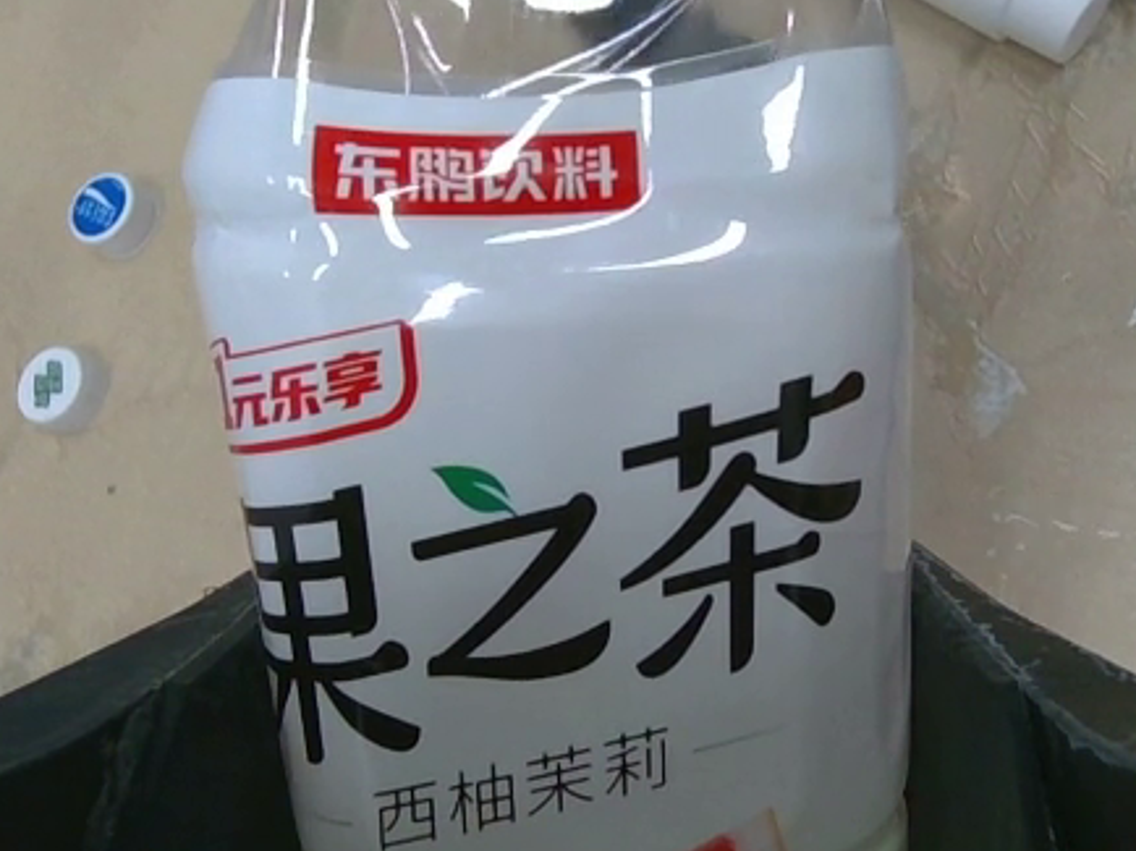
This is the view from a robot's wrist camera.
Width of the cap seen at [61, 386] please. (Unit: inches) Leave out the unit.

1.2

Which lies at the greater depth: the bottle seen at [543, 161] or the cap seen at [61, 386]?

cap

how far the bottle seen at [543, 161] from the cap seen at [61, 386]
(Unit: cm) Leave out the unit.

35.4

